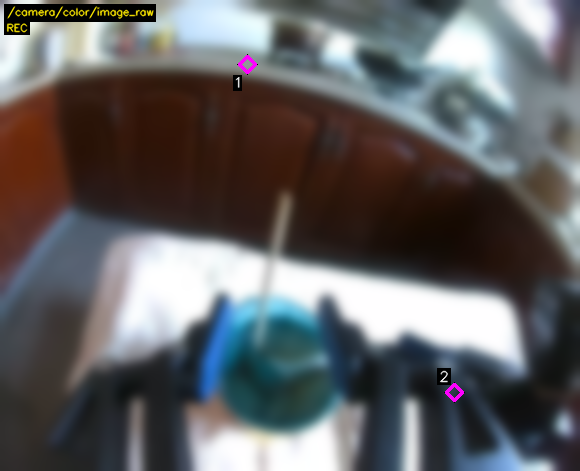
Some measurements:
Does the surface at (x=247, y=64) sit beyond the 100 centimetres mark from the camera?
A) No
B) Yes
A
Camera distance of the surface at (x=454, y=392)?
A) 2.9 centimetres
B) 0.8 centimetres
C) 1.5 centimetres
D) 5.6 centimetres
D
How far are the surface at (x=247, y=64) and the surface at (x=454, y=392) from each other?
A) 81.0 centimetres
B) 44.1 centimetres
A
